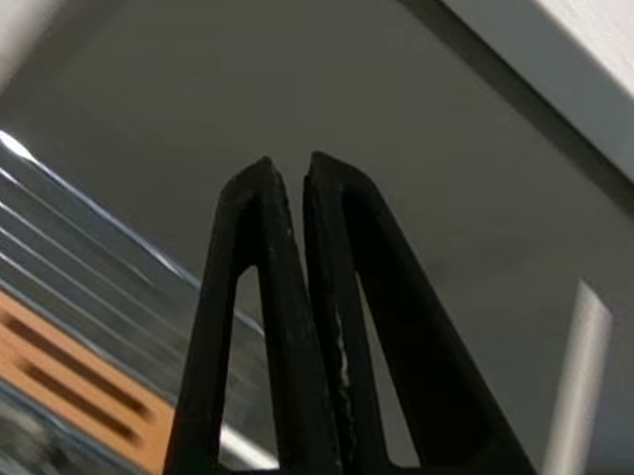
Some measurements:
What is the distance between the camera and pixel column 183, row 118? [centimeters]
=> 64.1 cm
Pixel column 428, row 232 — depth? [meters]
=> 0.652 m
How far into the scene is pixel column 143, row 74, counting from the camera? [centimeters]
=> 61.5 cm
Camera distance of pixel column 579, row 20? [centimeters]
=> 44.2 cm
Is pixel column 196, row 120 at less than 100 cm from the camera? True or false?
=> true
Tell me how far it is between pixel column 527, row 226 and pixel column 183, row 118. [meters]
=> 0.243 m
